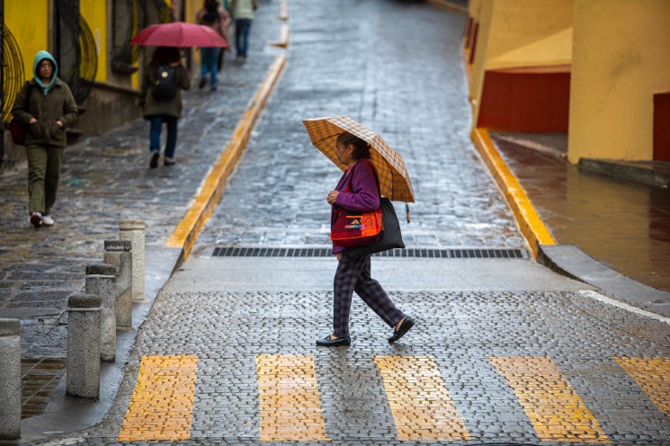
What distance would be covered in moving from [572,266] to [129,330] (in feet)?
20.5

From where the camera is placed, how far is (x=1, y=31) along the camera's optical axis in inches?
1102

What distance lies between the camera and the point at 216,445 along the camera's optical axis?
11720 millimetres

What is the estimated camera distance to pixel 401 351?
15412mm

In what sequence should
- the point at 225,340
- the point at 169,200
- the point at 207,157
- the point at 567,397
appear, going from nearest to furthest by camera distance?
the point at 567,397 → the point at 225,340 → the point at 169,200 → the point at 207,157

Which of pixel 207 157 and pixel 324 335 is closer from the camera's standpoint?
pixel 324 335

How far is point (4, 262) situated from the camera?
20.3m

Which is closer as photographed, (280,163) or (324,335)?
(324,335)

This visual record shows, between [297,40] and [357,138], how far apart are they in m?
43.9

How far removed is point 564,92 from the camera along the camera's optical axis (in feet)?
122

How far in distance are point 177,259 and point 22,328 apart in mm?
5804

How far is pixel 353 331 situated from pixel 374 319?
764 millimetres

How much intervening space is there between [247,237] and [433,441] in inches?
511

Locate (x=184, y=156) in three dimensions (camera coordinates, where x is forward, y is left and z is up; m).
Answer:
(33.05, 2.27, 1.00)

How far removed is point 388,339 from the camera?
15.9 meters

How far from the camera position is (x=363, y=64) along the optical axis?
50973 millimetres

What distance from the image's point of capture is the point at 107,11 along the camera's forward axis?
40026 mm

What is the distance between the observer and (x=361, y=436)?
12.0 m

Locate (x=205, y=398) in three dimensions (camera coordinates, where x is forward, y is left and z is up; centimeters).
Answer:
(1327, 78, -107)

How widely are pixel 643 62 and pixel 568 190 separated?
3.53 meters

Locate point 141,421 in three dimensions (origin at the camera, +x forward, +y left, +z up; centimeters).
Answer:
(1246, 110, -113)

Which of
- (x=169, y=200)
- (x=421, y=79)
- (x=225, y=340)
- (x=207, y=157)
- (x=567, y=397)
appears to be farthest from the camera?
(x=421, y=79)

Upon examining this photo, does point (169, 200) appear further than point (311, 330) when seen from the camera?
Yes
